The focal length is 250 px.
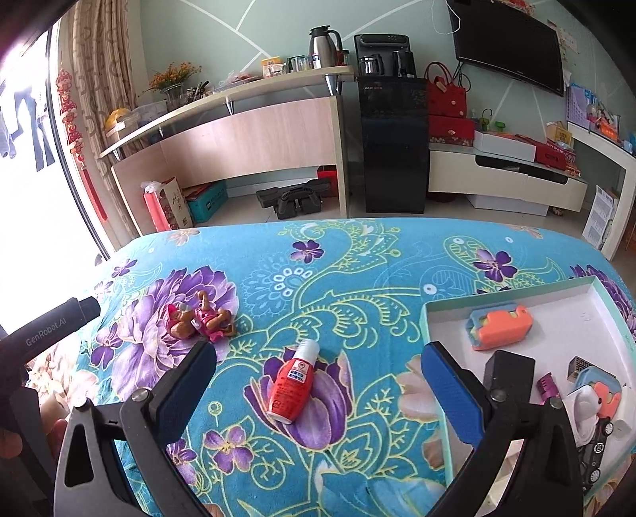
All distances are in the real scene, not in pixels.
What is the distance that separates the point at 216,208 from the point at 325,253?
1490 millimetres

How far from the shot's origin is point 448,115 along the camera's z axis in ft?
3.259

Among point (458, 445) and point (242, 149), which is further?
point (242, 149)

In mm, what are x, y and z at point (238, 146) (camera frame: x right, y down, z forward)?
(-462, -748, 1249)

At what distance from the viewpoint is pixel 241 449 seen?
0.146m

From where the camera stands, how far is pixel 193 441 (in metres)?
0.148

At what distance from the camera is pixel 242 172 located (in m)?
1.362

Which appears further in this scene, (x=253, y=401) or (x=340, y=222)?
(x=340, y=222)

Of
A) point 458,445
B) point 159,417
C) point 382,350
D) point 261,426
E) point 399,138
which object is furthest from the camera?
point 399,138

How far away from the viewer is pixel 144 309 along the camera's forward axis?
275mm

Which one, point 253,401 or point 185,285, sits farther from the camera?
point 185,285

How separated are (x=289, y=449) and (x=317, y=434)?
24 mm

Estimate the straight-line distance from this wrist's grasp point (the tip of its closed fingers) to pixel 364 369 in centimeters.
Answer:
8.6

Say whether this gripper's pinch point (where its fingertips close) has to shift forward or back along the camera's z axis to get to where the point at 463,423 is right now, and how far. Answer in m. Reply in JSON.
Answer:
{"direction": "back", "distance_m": 0.068}

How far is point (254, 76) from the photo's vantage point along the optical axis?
1.060m

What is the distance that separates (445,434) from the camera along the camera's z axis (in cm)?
11.6

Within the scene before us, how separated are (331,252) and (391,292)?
0.311 feet

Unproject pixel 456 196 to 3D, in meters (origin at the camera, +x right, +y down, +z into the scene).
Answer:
(0.862, -0.478, 1.275)

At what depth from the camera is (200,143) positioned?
4.051 ft

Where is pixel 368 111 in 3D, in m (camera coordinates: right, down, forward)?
(0.229, -0.725, 0.899)

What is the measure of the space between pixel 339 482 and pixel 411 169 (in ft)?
3.995

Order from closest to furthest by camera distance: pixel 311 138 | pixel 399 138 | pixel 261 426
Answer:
pixel 261 426
pixel 399 138
pixel 311 138

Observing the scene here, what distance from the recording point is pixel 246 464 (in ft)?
0.447

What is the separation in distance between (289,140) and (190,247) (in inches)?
42.53

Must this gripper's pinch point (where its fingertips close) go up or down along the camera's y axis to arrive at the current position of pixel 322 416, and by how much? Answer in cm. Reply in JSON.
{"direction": "down", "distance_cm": 7.4}

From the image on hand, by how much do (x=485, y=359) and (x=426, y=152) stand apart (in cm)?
110.4

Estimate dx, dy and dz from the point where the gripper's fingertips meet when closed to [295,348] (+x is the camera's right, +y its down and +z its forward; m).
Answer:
(-0.021, 0.033, 0.087)
